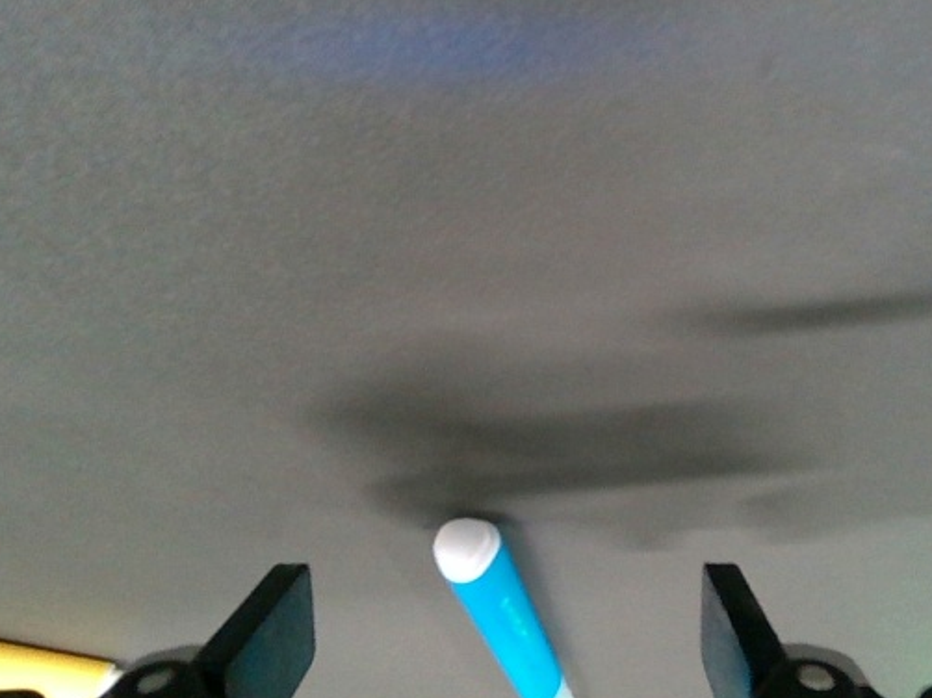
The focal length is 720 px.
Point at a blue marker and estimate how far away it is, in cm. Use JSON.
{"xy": [474, 561], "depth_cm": 15.3}
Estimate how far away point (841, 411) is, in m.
0.13
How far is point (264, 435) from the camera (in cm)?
14.3
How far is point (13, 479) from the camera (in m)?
0.16
